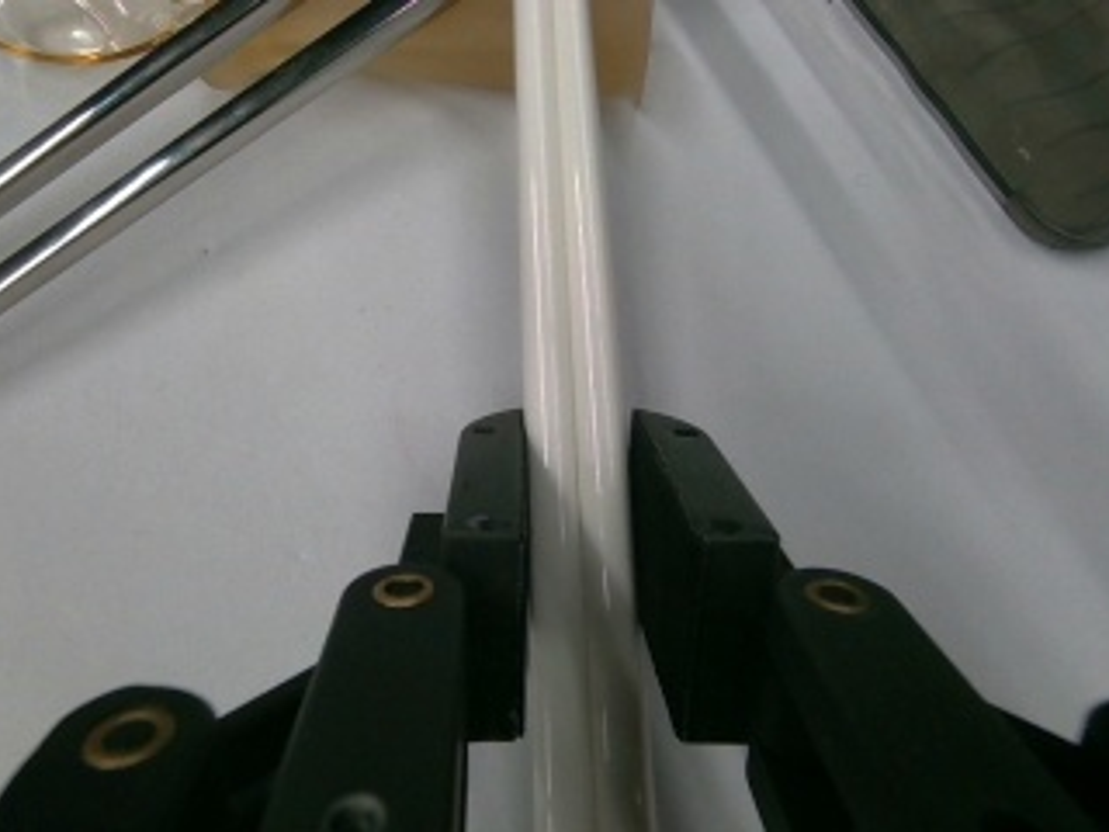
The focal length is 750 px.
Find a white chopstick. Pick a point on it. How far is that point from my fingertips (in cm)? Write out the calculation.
Where the fingertips would meet: pixel (561, 474), depth: about 11.2 cm
White chopstick: pixel (559, 355), depth: about 9.7 cm
Ahead = object depth - fingertip depth = 9.7 - 11.2 = -1.5 cm
Right of the fingertips: about -0.1 cm
Down from the fingertips: about -1.6 cm
Straight-line distance = sqrt(ahead^2 + right^2 + down^2) = sqrt((-1.5)^2 + (-0.1)^2 + (-1.6)^2) = 2.2 cm
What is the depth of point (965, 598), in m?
0.107
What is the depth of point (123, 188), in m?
0.117
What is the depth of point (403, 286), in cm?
12.5
